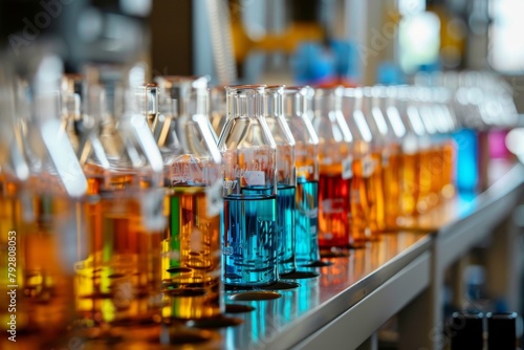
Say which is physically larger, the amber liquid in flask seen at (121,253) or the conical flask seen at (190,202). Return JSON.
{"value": "conical flask"}

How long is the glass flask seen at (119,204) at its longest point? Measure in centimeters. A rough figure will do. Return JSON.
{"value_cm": 17}

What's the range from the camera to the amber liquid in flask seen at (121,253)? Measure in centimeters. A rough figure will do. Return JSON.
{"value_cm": 80}

